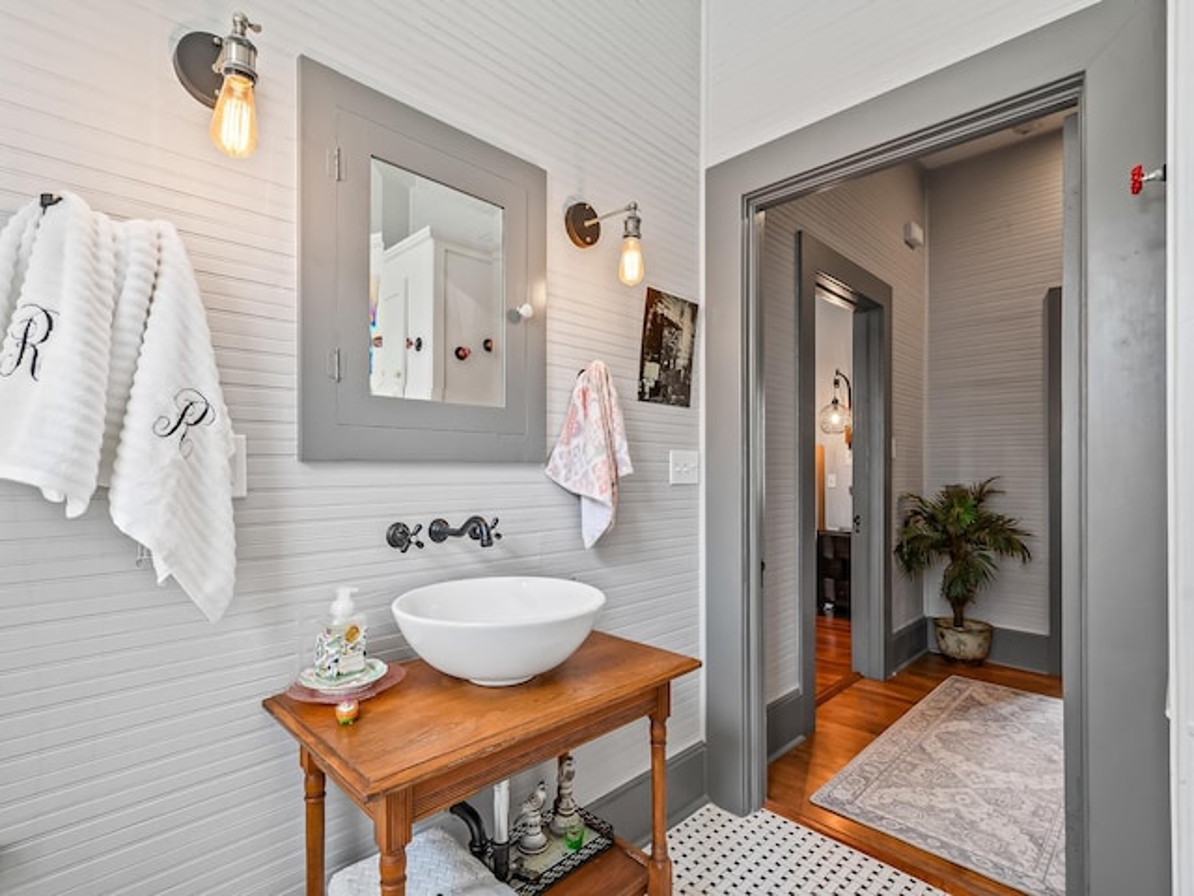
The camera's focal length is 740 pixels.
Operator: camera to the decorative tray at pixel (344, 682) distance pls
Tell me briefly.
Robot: Maybe 4 feet.
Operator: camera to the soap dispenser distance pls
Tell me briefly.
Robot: Maybe 4 feet.
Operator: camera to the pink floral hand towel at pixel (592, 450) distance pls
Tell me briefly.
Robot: Maybe 5 feet.
